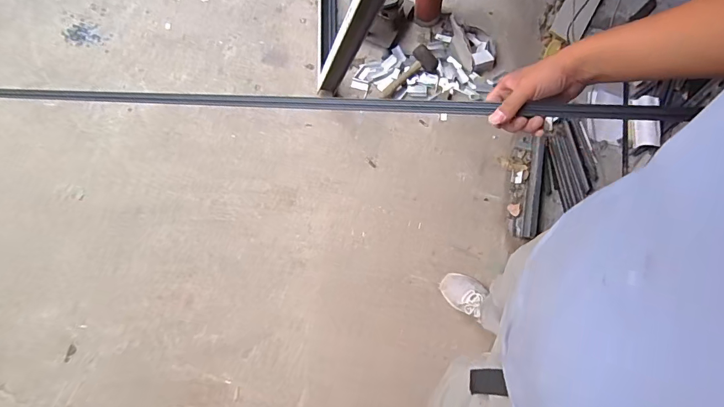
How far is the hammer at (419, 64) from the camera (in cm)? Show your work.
Edges: (425, 45), (381, 98)
Physical span across the view ≈ 26.7 cm
Span in pixels = √((425 - 381)² + (98 - 45)²) = 69 px
Focal length ≈ 420 px
Distance = focal length × physical span / span in pixels = 420 × 26.7 / 69 = 162.5 cm
